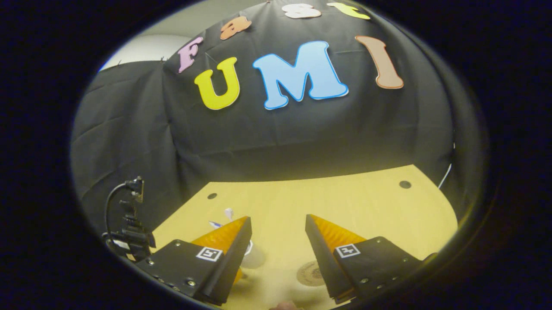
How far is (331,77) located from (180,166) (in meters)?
1.17

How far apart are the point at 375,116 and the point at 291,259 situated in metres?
0.59

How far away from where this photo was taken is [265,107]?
574 mm

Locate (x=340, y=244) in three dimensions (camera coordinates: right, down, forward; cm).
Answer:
(4.8, 7.3, 7.6)

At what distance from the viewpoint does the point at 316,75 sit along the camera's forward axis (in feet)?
1.39

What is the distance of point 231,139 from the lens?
70.3 cm

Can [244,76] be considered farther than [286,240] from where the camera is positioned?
Yes

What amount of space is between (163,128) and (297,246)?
44.58 inches

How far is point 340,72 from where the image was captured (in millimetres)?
377

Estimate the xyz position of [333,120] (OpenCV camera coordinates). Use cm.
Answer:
(22.3, -17.1, 48.7)

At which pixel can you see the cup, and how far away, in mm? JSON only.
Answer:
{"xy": [252, 256], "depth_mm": 269}

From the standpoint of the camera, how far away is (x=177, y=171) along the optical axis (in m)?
0.85

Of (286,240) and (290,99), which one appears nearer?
(286,240)

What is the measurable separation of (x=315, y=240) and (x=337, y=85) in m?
0.54

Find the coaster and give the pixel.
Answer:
(309, 273)

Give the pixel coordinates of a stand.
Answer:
(129,223)

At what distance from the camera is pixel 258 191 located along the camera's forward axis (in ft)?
1.95

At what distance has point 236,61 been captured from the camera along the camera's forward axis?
1.653 ft

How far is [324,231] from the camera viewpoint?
101 millimetres

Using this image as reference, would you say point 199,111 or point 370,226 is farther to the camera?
point 199,111
